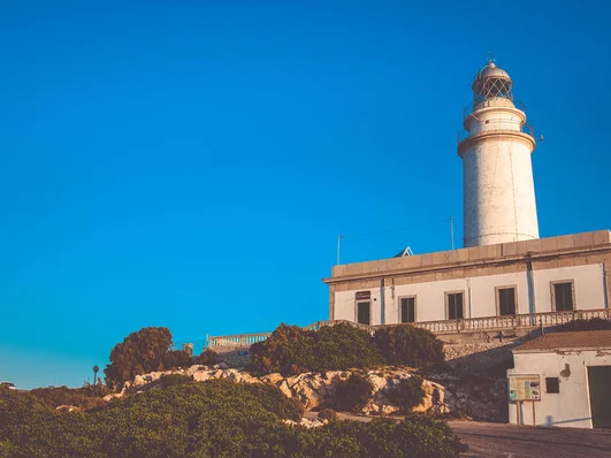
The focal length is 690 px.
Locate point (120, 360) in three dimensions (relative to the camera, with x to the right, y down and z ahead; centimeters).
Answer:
(-789, 562, 2938)

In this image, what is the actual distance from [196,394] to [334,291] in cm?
1729

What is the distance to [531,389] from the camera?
18599 mm

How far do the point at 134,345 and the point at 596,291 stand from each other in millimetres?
18926

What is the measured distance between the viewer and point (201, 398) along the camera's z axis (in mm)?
15197

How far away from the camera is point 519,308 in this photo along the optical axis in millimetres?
26933

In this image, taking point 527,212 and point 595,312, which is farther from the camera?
point 527,212

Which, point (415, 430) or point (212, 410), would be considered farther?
point (212, 410)

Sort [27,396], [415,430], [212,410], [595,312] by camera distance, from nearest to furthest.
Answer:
[415,430]
[212,410]
[27,396]
[595,312]

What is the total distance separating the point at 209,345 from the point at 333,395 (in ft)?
37.1

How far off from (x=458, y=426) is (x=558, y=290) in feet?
36.3

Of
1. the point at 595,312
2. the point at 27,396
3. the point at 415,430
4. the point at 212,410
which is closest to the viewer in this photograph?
the point at 415,430

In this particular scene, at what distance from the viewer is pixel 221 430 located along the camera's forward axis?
1280cm

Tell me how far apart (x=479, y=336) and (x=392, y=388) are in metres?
5.49

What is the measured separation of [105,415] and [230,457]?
3.95 m

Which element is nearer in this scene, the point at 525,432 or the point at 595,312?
the point at 525,432

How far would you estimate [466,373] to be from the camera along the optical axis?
77.1ft

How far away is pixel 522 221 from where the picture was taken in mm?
31037

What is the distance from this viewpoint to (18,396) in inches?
704

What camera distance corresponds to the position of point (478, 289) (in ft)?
92.6

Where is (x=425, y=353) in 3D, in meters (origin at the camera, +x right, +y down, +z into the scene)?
(4.29, 4.47, 24.64)

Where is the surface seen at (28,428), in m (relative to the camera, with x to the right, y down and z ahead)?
(-5.89, 4.24, 14.64)

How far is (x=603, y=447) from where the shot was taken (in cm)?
1362
